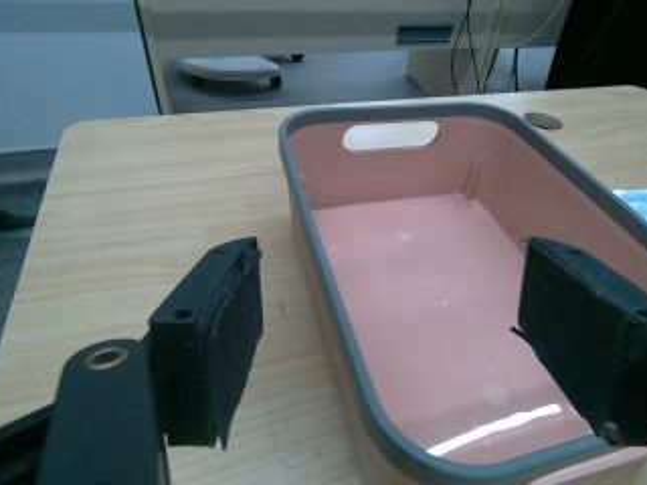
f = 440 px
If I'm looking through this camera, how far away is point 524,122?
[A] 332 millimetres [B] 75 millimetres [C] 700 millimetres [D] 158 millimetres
[A] 332 millimetres
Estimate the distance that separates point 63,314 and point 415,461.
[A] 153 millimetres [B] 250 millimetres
[B] 250 millimetres
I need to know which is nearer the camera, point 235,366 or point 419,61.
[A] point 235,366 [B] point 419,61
[A] point 235,366
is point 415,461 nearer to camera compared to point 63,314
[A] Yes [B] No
[A] Yes
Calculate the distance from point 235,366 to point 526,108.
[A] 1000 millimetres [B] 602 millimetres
[B] 602 millimetres
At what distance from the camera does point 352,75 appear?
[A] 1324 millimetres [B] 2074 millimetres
[B] 2074 millimetres
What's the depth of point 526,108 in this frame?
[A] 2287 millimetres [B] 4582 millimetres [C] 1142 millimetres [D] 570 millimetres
[D] 570 millimetres
